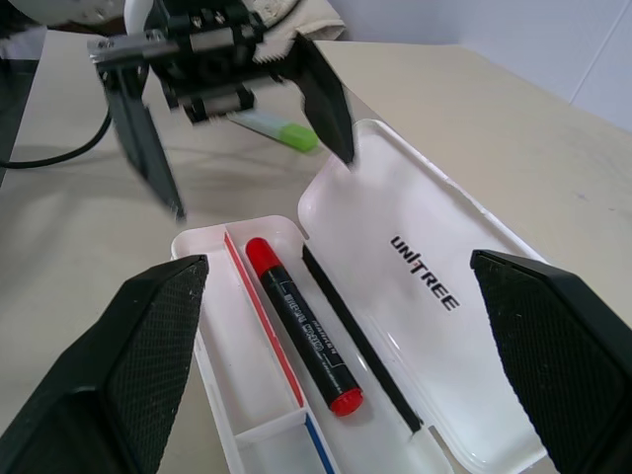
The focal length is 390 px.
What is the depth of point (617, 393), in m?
0.06
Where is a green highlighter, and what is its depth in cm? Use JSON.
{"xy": [271, 125], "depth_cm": 39.8}
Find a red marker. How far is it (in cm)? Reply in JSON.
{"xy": [337, 384], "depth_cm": 17.7}
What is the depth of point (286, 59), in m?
0.21
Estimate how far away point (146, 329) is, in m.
0.07
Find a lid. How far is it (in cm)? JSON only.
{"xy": [393, 229], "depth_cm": 20.9}
